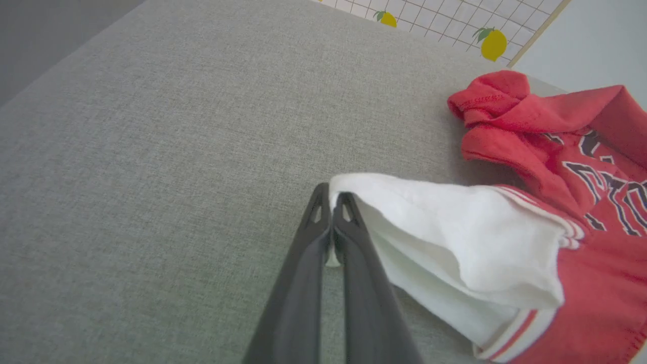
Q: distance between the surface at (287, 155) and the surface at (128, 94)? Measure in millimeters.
Roughly 134 millimeters
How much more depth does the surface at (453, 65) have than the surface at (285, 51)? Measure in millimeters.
Roughly 51 millimeters
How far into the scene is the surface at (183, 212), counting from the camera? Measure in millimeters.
Roughly 147 millimeters
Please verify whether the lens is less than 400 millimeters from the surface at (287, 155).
Yes
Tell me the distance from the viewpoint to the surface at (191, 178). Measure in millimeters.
Roughly 158 millimeters
